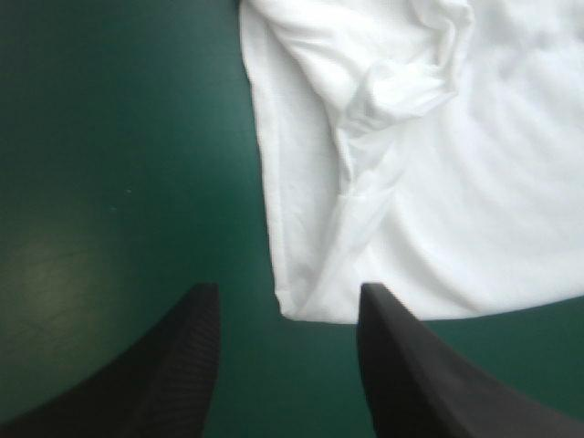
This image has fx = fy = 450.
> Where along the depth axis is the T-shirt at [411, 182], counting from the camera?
Looks like 0.288 meters.
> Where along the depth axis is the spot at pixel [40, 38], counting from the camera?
Looks like 0.264 meters.
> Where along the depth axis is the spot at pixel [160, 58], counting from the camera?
Looks like 0.271 meters.
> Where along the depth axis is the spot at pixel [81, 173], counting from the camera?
Looks like 0.270 meters.
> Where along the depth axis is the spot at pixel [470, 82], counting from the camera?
Looks like 0.290 meters.
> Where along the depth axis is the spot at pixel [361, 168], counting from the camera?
Looks like 0.258 meters.
